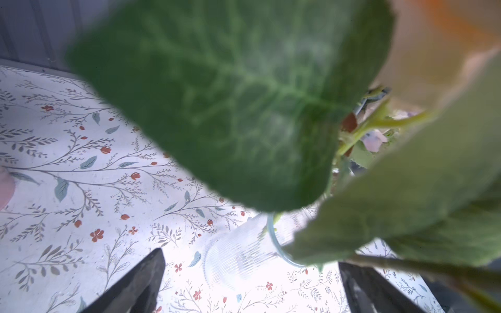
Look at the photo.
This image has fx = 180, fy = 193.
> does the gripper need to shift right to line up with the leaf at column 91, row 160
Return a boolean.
false
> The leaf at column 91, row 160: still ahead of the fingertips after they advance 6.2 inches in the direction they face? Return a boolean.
true
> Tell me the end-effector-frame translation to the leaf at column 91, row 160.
left by 11.2 inches / down by 2.3 inches / forward by 8.8 inches
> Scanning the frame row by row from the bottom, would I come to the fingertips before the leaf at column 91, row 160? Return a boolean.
true
